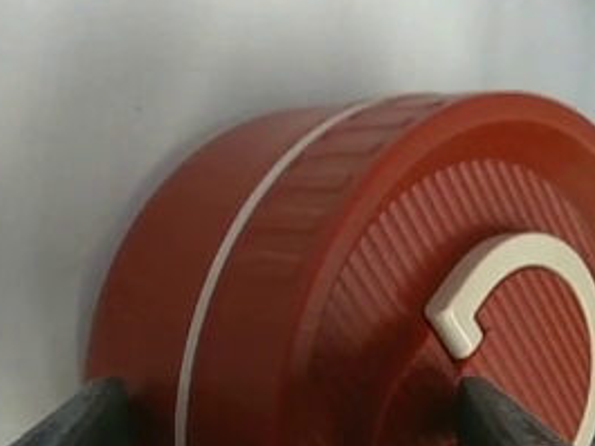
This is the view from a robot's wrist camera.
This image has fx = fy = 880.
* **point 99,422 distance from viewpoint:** 12 centimeters
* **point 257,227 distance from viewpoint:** 14 centimeters
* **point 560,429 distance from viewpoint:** 17 centimeters
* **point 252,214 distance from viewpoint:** 14 centimeters
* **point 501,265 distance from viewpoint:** 15 centimeters
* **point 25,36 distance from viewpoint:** 16 centimeters
